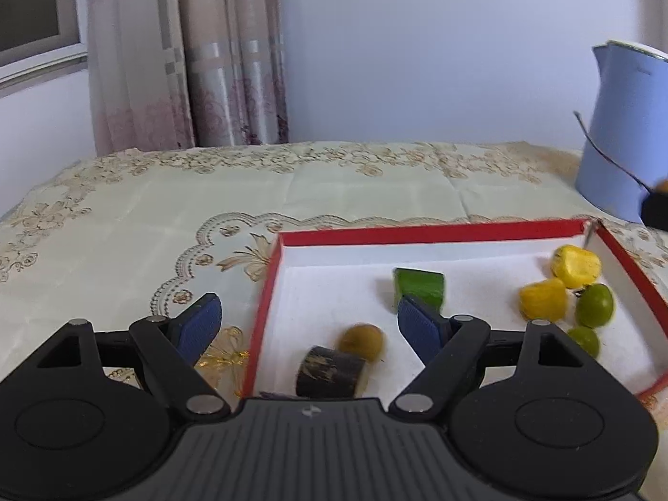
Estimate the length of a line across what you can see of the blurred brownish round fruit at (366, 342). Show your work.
Physical size ≈ 2.8 cm
Edges: (342, 332), (384, 350)
Apparent size = √((384 − 342)² + (350 − 332)²) = 46 px
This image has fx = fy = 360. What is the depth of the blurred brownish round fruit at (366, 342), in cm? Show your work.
Depth = focal length × physical size / apparent size = 360 × 2.8 / 46 = 21.9 cm
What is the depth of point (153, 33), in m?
0.709
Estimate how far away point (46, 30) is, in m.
0.641
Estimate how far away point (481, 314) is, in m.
0.242
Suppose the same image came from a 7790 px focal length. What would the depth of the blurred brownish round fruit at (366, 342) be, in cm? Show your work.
Depth = focal length × physical size / apparent size = 7790 × 2.8 / 46 = 474.2 cm
